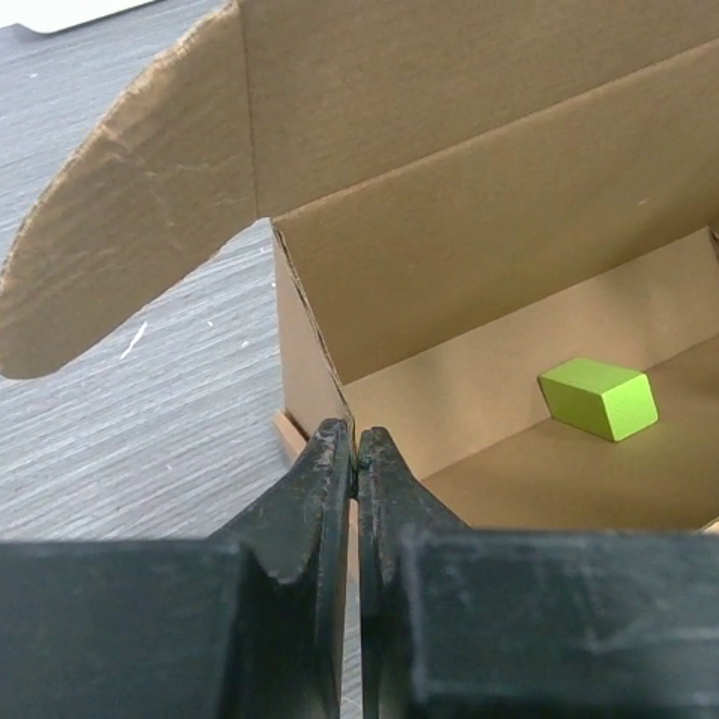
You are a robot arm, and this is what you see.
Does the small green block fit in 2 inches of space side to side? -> yes
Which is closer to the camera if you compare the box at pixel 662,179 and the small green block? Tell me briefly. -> The box.
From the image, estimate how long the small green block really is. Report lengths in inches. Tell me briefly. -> 2.2 inches, roughly.
